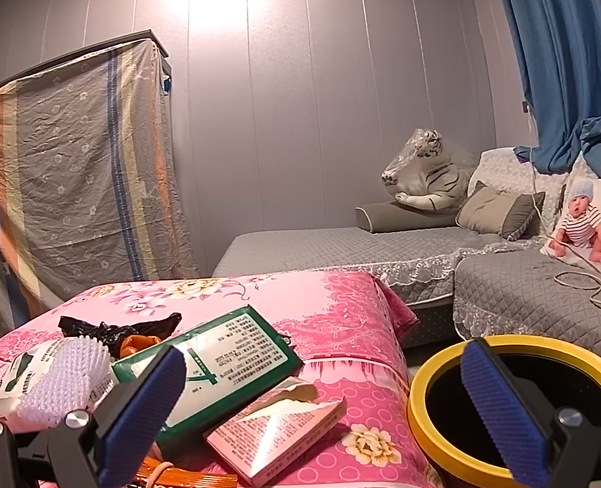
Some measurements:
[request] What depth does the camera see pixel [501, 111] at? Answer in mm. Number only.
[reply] 2123
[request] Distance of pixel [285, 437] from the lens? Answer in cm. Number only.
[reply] 22.0
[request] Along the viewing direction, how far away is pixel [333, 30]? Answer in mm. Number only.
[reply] 1997
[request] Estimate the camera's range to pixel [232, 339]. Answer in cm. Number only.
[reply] 29.7
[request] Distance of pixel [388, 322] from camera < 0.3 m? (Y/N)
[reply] N
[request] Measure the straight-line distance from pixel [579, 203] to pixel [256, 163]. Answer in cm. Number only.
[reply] 177.7
